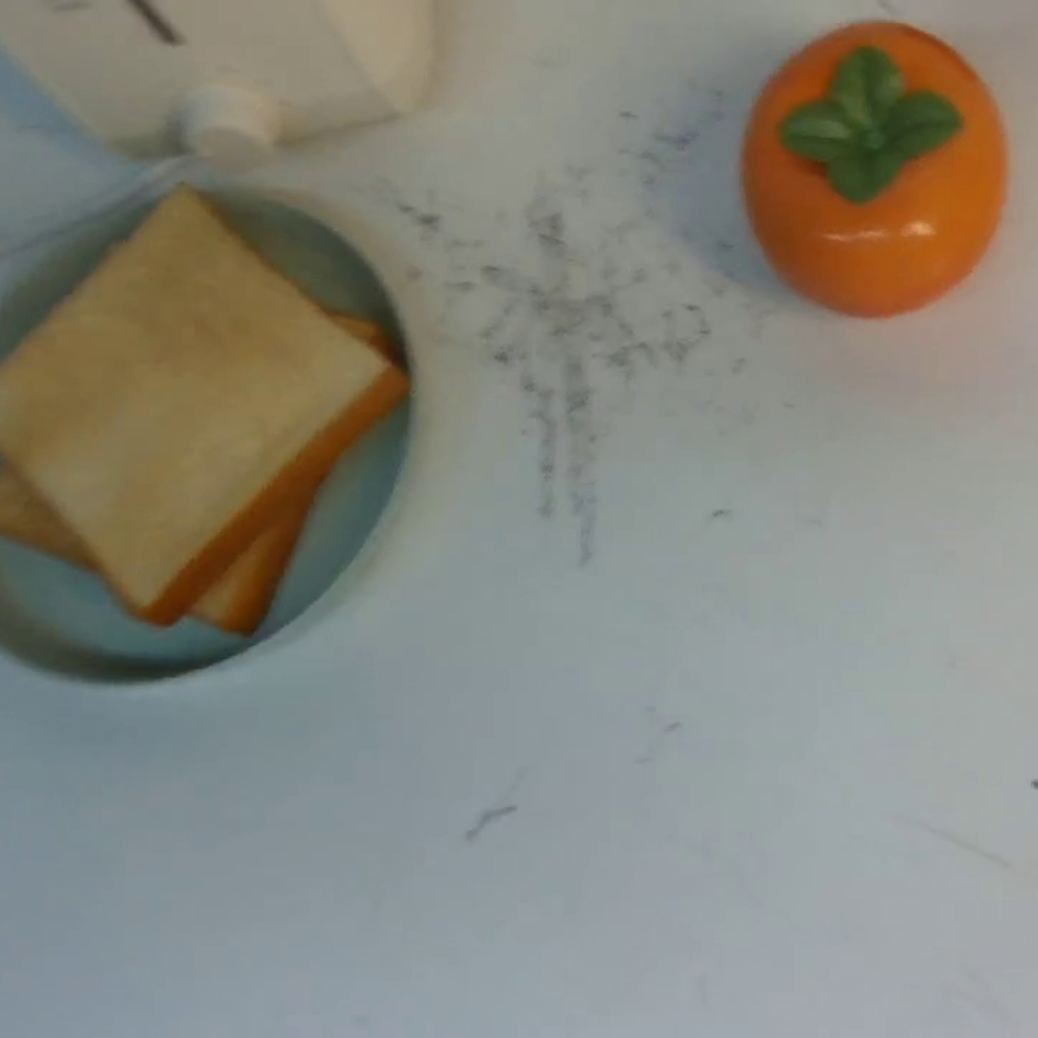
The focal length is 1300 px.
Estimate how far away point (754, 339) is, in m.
0.438
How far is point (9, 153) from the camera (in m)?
0.538
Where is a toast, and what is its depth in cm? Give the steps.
Position in the image: (176, 408)
Edge pixels: (62, 521), (296, 288)
Size in the image = √((296 − 62)² + (521 − 288)²) = 330 px
Real size ≈ 10.8 cm
Depth = focal length × real size ÷ size in the image = 1300 × 10.8 ÷ 330 = 42.5 cm
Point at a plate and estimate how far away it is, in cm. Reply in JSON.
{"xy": [41, 607], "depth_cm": 45.9}
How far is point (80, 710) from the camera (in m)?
0.444
